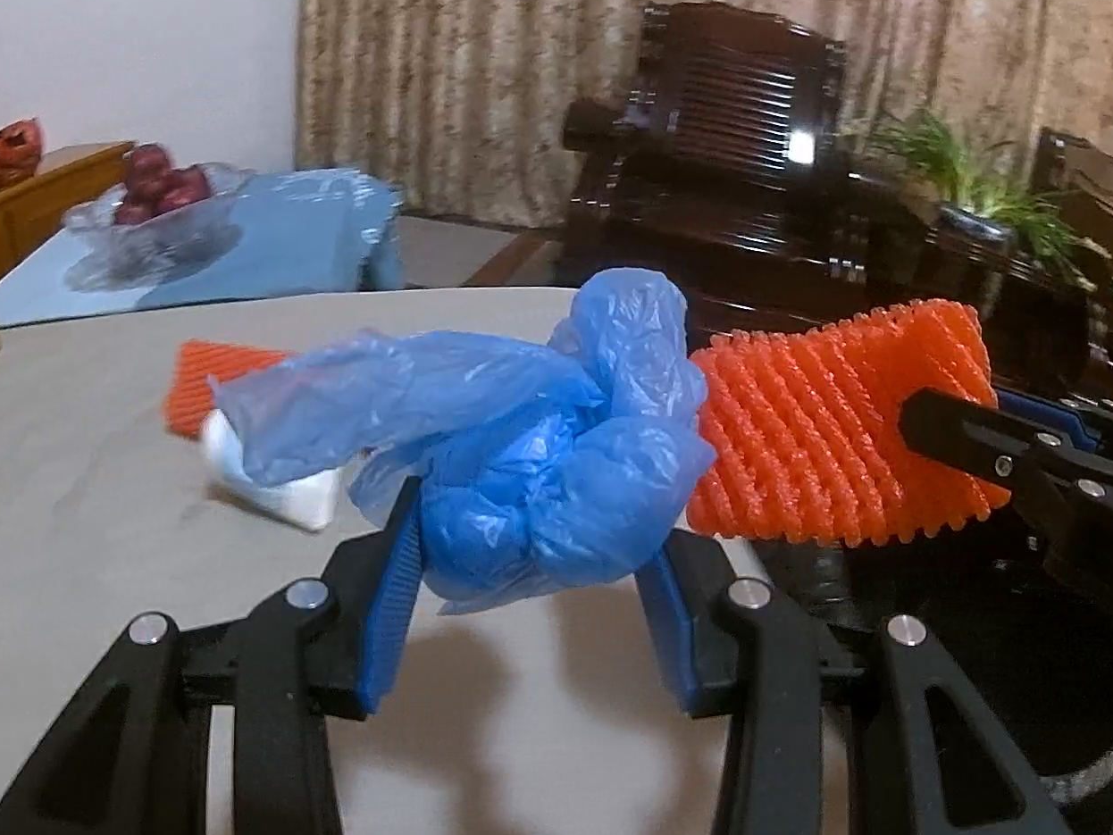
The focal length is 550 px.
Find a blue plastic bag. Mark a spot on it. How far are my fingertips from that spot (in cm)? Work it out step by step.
Where the fingertips would meet: at (527, 502), depth ≈ 13.1 cm
Blue plastic bag: at (561, 456), depth ≈ 10.0 cm
Forward = object depth - fingertip depth = 10.0 - 13.1 = -3.1 cm
Right of the fingertips ≈ 0.6 cm
Down from the fingertips ≈ -1.7 cm
Straight-line distance = √(forward² + right² + down²) = √((-3.1)² + 0.6² + (-1.7)²) = 3.6 cm
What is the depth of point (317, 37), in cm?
206.1
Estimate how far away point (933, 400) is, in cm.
11.7
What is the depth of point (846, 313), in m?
1.176
